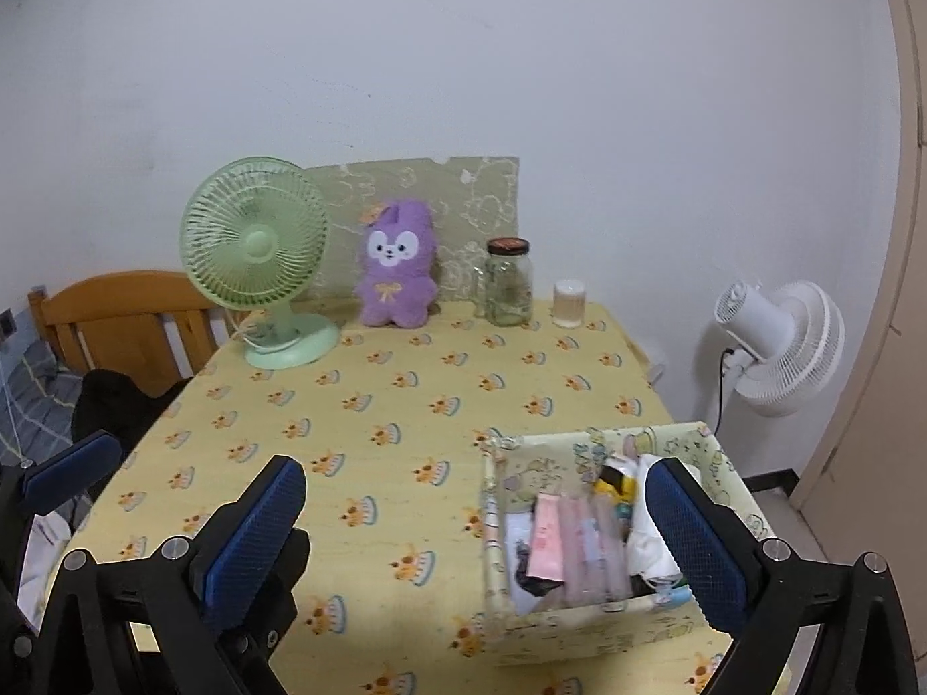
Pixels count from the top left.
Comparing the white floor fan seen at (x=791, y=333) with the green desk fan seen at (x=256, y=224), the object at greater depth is the white floor fan.
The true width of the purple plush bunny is 11.5 centimetres.
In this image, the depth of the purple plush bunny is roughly 68.0 centimetres.
